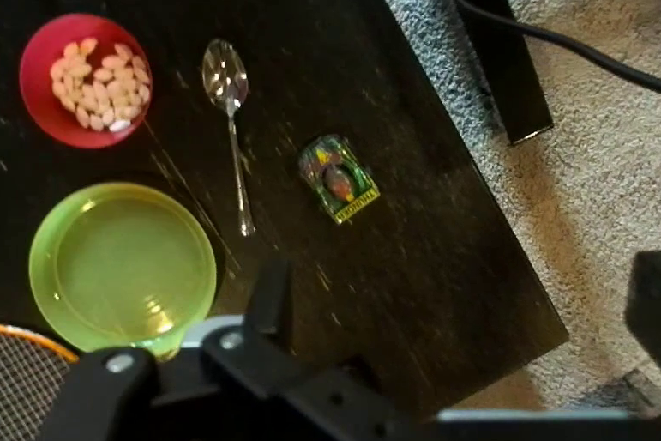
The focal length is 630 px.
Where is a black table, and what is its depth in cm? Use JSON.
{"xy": [417, 267], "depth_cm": 65.8}
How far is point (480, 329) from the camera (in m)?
0.668
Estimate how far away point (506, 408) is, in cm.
112.5
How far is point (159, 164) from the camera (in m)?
0.637
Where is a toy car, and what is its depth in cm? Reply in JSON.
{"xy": [339, 178], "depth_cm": 59.3}
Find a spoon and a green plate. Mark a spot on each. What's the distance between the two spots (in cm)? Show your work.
Spoon: at (233, 138), depth ≈ 63.3 cm
Green plate: at (50, 267), depth ≈ 64.2 cm
Offset across the image ≈ 22.9 cm
Depth offset = 64.2 − 63.3 = 0.9 cm
Straight-line distance = √(offset across the image² + depth offset²) = √(22.9² + 0.9²) = 22.9 cm
